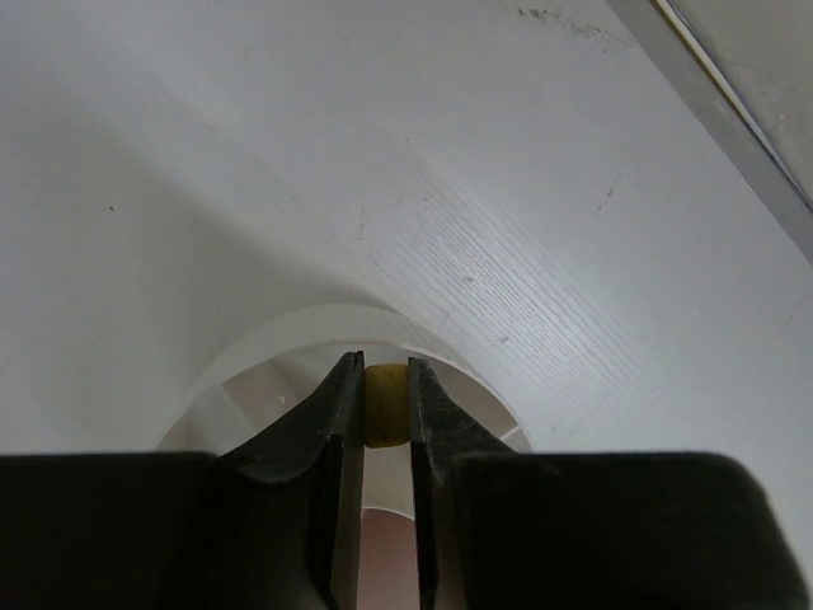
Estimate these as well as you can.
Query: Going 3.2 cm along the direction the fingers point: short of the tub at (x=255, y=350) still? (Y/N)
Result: Y.
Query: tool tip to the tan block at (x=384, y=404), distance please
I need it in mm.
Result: 21 mm.
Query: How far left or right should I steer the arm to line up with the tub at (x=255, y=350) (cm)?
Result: Left by 6.9 cm.
